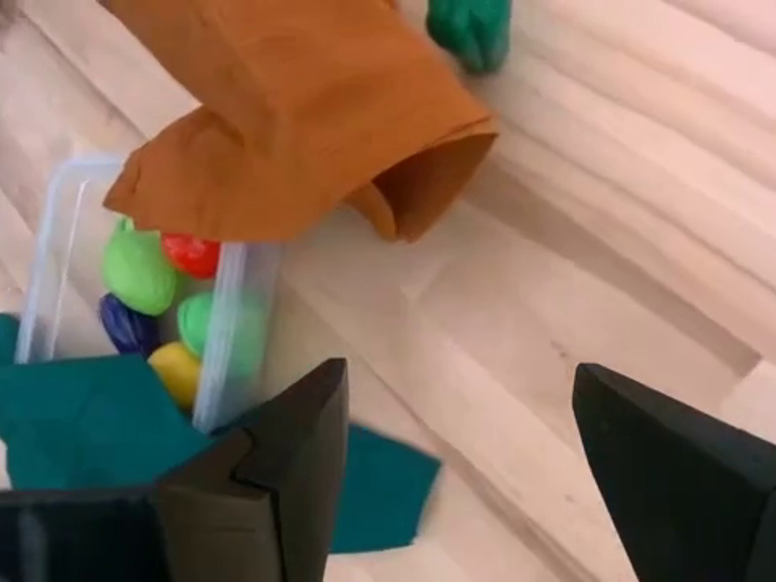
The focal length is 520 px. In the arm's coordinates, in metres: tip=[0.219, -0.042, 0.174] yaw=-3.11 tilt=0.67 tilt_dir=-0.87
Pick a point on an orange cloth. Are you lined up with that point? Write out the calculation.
Orange cloth: pixel (298, 97)
Spot straight below the gripper: (586, 380)
Gap right in the image ~ -0.052 m
Gap up in the image ~ 0.082 m
Image right, in the arm's axes = (cos(yaw), sin(yaw)) = (cos(-3.11), sin(-3.11)) = (-1.000, -0.032)
Image up, in the arm's axes = (-sin(yaw), cos(yaw)) = (0.032, -1.000)
Move = gap right * image right + gap up * image up = -0.052 * (-1.000, -0.032) + 0.082 * (0.032, -1.000) = (0.055, -0.080) m
Goal = tip + move = (0.219, -0.042) + (0.055, -0.080) = (0.274, -0.122) m
Distance to move = sqrt(0.055**2 + (-0.080)**2) = 0.097 m
Lined up (within 0.02 m)? 0.097 >= 0.02, so no
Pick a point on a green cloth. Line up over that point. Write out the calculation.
Green cloth: pixel (71, 411)
Spot straight below the gripper: (586, 380)
Gap right in the image ~ -0.283 m
Gap up in the image ~ -0.022 m
Image right, in the arm's axes = (cos(yaw), sin(yaw)) = (cos(-3.11), sin(-3.11)) = (-1.000, -0.032)
Image up, in the arm's axes = (-sin(yaw), cos(yaw)) = (0.032, -1.000)
Move = gap right * image right + gap up * image up = -0.283 * (-1.000, -0.032) + (-0.022) * (0.032, -1.000) = (0.282, 0.031) m
Goal = tip + move = (0.219, -0.042) + (0.282, 0.031) = (0.501, -0.011) m
Distance to move = sqrt(0.282**2 + 0.031**2) = 0.284 m
Lined up before the move (within 0.02 m)? 0.284 >= 0.02, so no
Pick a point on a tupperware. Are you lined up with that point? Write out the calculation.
Tupperware: pixel (55, 243)
Spot straight below the gripper: (586, 380)
Gap right in the image ~ -0.333 m
Gap up in the image ~ 0.090 m
Image right, in the arm's axes = (cos(yaw), sin(yaw)) = (cos(-3.11), sin(-3.11)) = (-1.000, -0.032)
Image up, in the arm's axes = (-sin(yaw), cos(yaw)) = (0.032, -1.000)
Move = gap right * image right + gap up * image up = -0.333 * (-1.000, -0.032) + 0.090 * (0.032, -1.000) = (0.336, -0.079) m
Goal = tip + move = (0.219, -0.042) + (0.336, -0.079) = (0.555, -0.121) m
Distance to move = sqrt(0.336**2 + (-0.079)**2) = 0.345 m
Lined up (within 0.02 m)? 0.345 >= 0.02, so no
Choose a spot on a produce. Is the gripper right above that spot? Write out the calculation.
Produce: pixel (159, 291)
Spot straight below the gripper: (586, 380)
Gap right in the image ~ -0.264 m
Gap up in the image ~ 0.055 m
Image right, in the arm's axes = (cos(yaw), sin(yaw)) = (cos(-3.11), sin(-3.11)) = (-1.000, -0.032)
Image up, in the arm's axes = (-sin(yaw), cos(yaw)) = (0.032, -1.000)
Move = gap right * image right + gap up * image up = -0.264 * (-1.000, -0.032) + 0.055 * (0.032, -1.000) = (0.266, -0.047) m
Goal = tip + move = (0.219, -0.042) + (0.266, -0.047) = (0.485, -0.089) m
Distance to move = sqrt(0.266**2 + (-0.047)**2) = 0.270 m
Lined up (within 0.02 m)? 0.270 >= 0.02, so no
